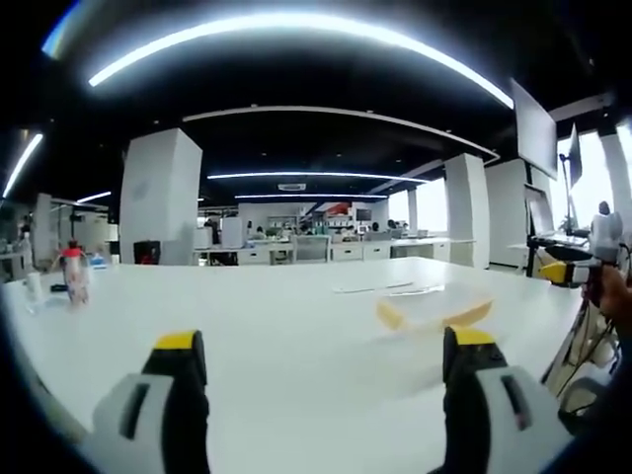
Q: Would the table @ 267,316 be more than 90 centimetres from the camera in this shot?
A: No
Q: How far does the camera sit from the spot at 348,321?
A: 41 centimetres
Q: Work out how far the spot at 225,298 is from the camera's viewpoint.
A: 56 centimetres
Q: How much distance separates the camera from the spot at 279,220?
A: 560 centimetres
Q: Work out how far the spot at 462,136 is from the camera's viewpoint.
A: 318 centimetres
